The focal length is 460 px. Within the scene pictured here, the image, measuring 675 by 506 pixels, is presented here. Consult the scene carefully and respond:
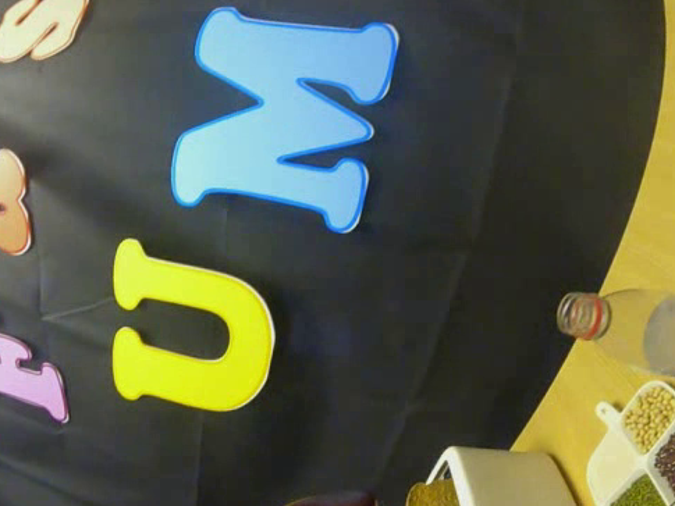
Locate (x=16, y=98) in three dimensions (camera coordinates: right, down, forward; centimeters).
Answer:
(-60.1, -39.1, 66.5)

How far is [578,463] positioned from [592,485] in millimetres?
53

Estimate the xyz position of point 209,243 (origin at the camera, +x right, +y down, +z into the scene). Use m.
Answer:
(-0.197, -0.020, 0.681)

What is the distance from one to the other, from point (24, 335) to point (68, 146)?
447mm

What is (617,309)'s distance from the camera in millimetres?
242

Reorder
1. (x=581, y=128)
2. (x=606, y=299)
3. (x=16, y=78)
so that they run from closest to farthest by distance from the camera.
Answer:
1. (x=606, y=299)
2. (x=581, y=128)
3. (x=16, y=78)

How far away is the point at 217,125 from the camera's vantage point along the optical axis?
2.065 ft

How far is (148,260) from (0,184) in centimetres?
40.2

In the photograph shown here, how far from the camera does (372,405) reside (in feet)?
2.31

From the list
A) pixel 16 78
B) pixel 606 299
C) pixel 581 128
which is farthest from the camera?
pixel 16 78

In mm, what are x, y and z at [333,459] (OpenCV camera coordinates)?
(-2, 418, 729)

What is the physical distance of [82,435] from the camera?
0.75 metres

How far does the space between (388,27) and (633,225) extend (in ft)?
1.42

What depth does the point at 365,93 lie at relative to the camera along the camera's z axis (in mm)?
584

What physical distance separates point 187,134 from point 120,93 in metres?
0.16

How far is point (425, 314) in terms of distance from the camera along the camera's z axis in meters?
0.66

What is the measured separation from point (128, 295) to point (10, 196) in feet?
1.18

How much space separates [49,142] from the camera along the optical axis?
0.67 metres

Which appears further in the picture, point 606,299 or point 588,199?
point 588,199

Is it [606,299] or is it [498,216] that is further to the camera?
[498,216]

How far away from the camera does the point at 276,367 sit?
2.335 feet

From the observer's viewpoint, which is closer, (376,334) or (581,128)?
(581,128)

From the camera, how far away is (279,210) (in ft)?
2.15
